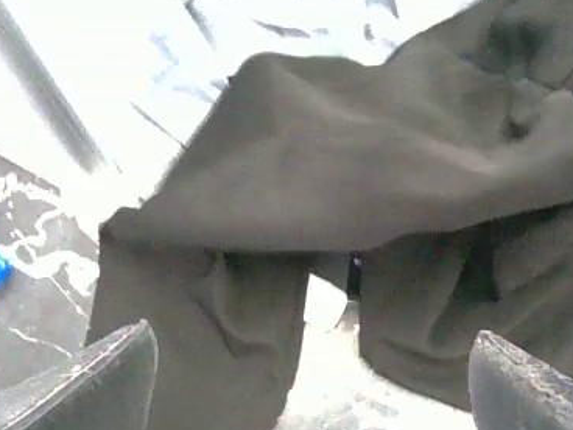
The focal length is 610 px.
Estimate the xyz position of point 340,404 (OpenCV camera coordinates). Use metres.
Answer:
(0.037, 0.130, 0.409)

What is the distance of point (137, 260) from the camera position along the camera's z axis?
1.433 ft

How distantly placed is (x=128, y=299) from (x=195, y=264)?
2.25 inches

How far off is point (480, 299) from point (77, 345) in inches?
11.03

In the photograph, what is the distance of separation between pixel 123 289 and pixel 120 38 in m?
0.172

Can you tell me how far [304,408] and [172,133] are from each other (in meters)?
0.217

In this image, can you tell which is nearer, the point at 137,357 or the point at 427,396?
the point at 137,357

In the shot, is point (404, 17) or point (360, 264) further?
point (404, 17)

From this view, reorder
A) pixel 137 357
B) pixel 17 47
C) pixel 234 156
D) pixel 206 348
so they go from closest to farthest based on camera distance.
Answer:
1. pixel 137 357
2. pixel 17 47
3. pixel 234 156
4. pixel 206 348

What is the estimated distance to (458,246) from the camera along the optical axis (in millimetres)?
404

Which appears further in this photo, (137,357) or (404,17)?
(404,17)

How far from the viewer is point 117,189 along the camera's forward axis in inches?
16.36

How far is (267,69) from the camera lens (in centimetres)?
31.6

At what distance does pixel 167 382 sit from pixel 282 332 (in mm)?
87

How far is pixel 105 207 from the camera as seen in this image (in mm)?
434

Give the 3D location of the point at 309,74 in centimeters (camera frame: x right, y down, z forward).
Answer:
(1.2, -7.1, 31.8)

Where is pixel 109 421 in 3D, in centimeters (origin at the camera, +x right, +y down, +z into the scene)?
(-3.4, 4.0, 11.7)

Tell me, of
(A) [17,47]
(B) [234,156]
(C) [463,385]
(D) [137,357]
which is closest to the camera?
(D) [137,357]

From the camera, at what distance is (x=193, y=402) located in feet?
1.356

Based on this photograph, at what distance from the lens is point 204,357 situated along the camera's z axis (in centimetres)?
42.1

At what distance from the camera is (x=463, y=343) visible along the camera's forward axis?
15.34 inches

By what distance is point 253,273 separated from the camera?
409mm
